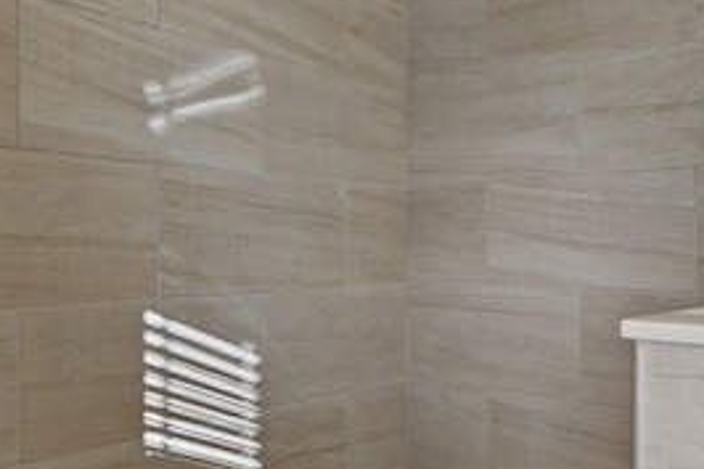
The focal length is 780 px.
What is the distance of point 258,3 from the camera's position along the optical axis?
2102 millimetres

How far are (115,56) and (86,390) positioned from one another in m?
0.73

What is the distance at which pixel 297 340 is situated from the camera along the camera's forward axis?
2.19m

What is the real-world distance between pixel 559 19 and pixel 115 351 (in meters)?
1.49

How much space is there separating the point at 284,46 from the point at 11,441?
1194mm

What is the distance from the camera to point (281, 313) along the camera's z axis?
7.04 ft

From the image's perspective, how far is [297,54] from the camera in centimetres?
221

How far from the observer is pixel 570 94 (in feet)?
7.17

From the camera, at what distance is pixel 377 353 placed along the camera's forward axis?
8.03ft

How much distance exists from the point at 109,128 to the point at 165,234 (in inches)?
10.7

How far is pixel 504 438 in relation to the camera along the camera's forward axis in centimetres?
231

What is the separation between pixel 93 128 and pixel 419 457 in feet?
4.80

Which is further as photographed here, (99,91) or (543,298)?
(543,298)

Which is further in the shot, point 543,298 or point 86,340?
point 543,298

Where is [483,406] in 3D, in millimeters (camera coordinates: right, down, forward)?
(411, 532, 2367)

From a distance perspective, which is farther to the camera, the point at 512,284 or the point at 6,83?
the point at 512,284

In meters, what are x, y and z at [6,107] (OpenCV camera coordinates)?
(-0.67, -0.25, 1.61)

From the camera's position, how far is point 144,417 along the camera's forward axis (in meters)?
1.83

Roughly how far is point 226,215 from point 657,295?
1.15 m

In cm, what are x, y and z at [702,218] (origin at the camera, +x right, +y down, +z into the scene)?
(91, -4, 194)

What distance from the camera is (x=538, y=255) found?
224 centimetres
